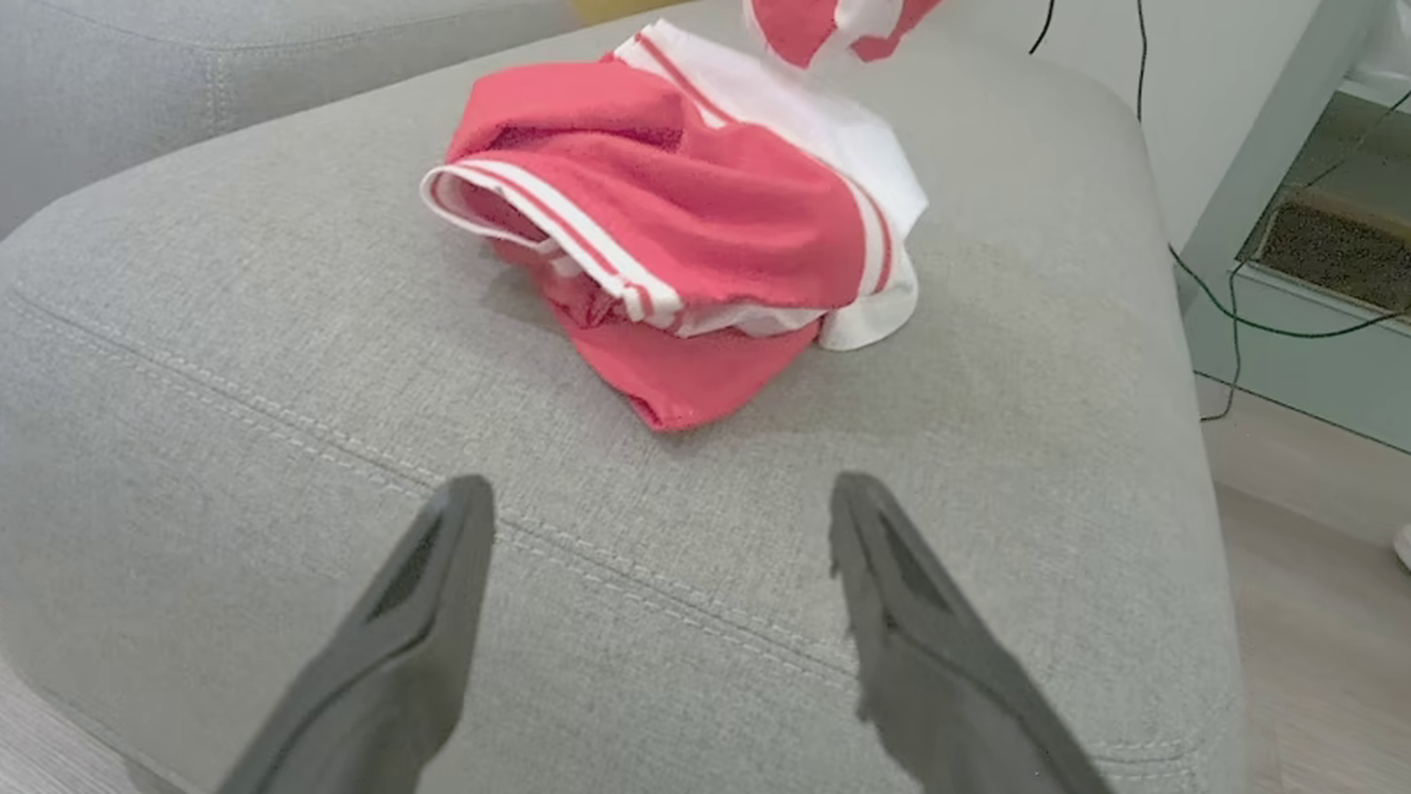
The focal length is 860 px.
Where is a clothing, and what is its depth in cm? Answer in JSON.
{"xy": [694, 191], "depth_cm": 29.1}
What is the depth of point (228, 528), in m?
0.31
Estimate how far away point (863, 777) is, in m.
0.27
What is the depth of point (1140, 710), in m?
0.28
